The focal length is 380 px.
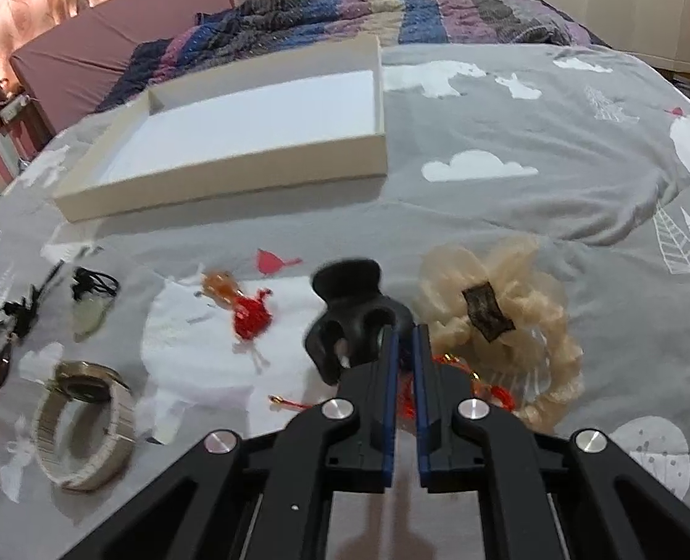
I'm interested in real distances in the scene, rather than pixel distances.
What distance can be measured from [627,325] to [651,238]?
0.07m

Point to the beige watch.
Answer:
(84,430)

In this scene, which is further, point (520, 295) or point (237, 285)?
point (237, 285)

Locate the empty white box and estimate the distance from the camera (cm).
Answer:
(229, 177), 26.7 cm

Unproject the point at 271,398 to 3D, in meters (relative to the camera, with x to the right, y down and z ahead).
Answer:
(-0.036, 0.057, 0.173)

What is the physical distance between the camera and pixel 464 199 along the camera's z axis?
23.2 cm

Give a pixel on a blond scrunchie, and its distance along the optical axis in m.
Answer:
(500,312), 0.151 m

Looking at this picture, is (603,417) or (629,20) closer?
(603,417)

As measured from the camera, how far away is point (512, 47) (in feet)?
1.29

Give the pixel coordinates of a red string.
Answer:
(405,396)

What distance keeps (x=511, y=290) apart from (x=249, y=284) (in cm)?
14.6

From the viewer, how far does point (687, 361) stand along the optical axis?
130mm

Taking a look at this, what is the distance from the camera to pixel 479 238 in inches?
8.26

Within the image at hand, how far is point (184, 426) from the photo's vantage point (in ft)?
0.56

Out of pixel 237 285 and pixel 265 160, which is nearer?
pixel 237 285

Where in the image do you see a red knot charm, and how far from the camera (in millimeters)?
(250, 316), 197 millimeters

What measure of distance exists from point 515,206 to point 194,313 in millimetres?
208

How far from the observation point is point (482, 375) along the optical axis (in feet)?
0.52

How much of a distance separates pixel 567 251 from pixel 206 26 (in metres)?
2.01

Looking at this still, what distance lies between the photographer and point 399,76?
0.37 metres

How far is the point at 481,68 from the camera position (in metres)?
0.35

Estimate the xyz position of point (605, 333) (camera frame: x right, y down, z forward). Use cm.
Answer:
(12.7, 3.0, 15.5)
